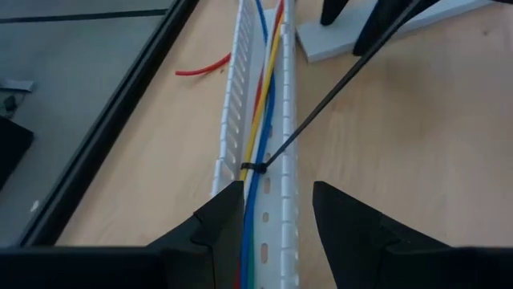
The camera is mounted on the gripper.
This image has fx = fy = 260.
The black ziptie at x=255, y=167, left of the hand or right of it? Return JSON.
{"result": "left"}

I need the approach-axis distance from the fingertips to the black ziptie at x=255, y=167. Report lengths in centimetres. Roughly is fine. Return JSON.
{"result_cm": 10}

